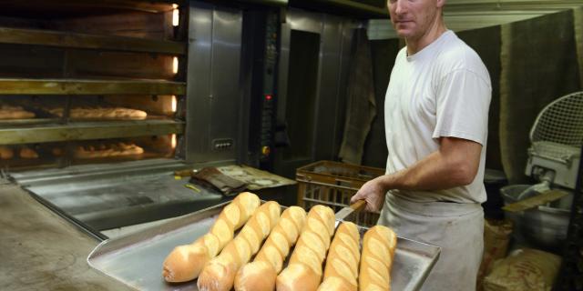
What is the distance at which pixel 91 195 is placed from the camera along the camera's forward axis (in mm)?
2369

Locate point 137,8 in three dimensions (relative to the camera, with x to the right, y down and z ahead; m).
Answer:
(-0.92, -0.82, 2.73)

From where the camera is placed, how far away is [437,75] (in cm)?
158

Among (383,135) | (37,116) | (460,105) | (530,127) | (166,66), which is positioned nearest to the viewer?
(460,105)

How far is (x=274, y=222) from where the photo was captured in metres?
1.60

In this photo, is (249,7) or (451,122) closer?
(451,122)

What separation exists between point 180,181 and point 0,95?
106 cm

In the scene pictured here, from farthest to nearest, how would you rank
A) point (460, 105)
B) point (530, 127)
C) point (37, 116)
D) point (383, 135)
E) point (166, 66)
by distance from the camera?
point (383, 135), point (530, 127), point (166, 66), point (37, 116), point (460, 105)

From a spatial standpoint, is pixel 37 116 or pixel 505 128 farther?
pixel 505 128

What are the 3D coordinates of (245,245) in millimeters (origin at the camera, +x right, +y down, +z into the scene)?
(-138, 303, 1379)

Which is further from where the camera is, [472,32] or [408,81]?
[472,32]

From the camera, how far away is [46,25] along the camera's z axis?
369 centimetres

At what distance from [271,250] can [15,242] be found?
2.95ft

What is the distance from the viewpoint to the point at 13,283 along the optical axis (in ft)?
4.22

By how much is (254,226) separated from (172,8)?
73.2 inches

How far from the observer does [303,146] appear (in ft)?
12.8

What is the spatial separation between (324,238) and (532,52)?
2.81 metres

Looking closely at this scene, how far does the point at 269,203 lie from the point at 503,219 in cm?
263

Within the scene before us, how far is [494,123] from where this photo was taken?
3.80m

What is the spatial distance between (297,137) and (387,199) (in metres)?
1.99

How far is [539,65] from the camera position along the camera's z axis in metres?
3.43

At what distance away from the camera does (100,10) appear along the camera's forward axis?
2887 mm

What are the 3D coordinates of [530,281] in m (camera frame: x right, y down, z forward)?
(1.48, 0.84, 2.84)
